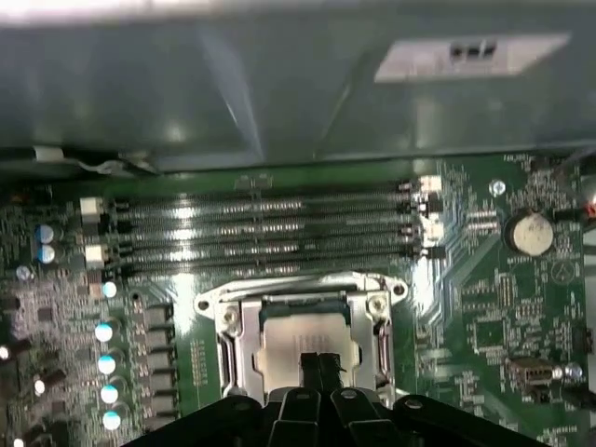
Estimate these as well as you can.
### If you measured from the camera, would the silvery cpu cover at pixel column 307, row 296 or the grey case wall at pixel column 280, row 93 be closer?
grey case wall

